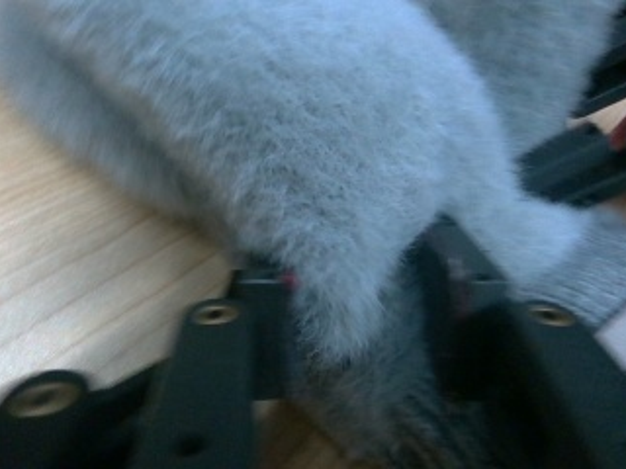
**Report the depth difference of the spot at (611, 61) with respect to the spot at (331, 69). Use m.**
0.039 m behind.

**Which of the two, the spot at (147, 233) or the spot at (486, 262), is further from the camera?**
The spot at (147, 233), I'd say.

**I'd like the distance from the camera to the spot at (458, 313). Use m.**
0.072 m or so.

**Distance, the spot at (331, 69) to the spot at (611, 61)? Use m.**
About 0.094 m, straight-line.

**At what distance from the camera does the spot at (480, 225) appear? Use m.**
The depth is 0.095 m.

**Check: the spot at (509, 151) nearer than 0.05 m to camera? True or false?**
false

